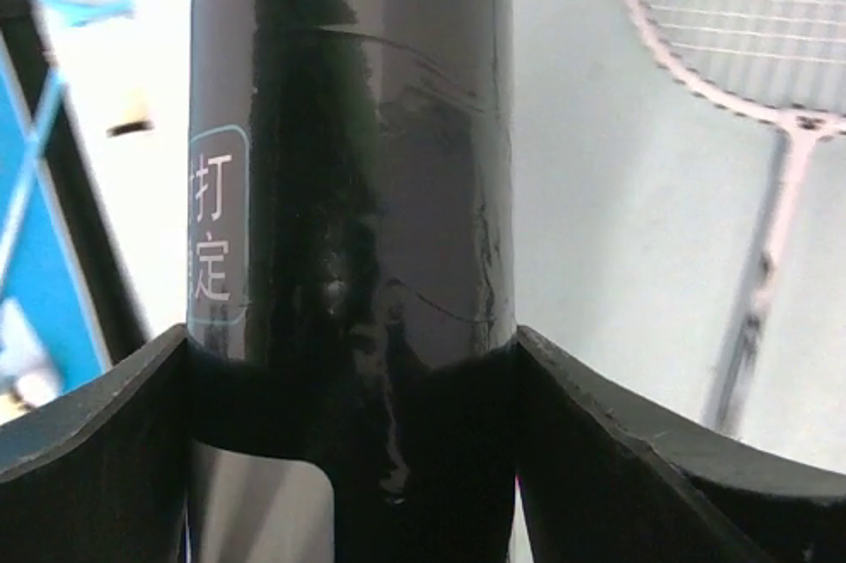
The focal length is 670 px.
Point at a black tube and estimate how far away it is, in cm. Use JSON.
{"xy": [353, 311], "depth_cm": 10.4}
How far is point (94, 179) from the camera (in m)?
0.457
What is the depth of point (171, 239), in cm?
42.5
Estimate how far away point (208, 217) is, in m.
0.114
